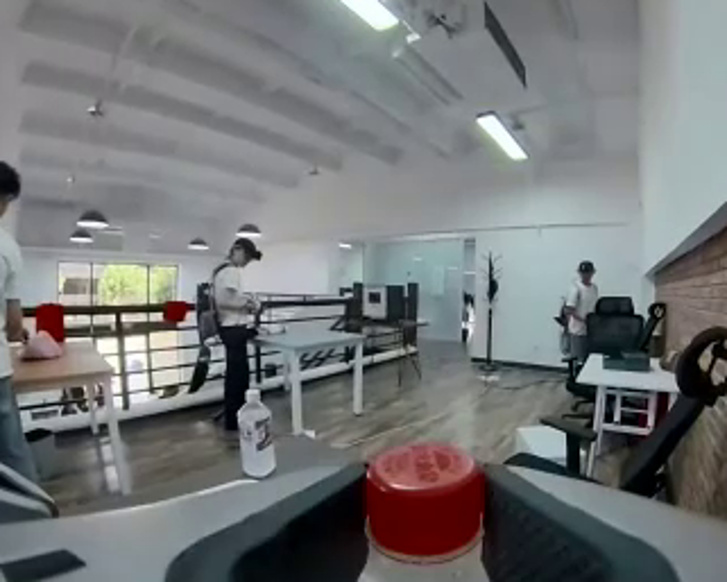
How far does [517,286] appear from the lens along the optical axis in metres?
4.658

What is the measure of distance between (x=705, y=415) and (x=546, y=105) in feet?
10.842

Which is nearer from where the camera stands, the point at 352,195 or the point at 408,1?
the point at 408,1

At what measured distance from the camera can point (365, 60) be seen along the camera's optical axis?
3251 mm

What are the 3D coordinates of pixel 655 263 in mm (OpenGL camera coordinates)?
(2281, 232, -2096)

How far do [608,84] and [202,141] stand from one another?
18.552 feet

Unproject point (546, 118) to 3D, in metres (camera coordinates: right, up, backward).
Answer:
(2.039, 2.020, -3.329)

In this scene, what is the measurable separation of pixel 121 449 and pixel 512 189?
5498 mm

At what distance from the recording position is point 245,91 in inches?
152.87

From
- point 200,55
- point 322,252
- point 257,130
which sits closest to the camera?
point 200,55

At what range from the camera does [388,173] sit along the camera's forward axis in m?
6.168

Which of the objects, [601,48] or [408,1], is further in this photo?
[601,48]

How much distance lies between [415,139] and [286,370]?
370.3cm

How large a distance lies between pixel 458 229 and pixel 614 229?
7.820 feet

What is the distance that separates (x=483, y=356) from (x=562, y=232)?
221.9cm

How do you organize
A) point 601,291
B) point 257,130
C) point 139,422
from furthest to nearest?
point 257,130 → point 601,291 → point 139,422

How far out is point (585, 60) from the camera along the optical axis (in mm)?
2178

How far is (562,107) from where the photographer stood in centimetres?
302.1

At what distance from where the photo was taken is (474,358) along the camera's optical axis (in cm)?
511.9

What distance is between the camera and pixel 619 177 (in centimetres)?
364.9

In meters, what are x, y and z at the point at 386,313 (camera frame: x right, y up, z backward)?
(0.284, -0.290, -4.359)

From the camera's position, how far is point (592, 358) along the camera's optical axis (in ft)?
6.134

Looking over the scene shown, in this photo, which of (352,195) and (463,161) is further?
(352,195)
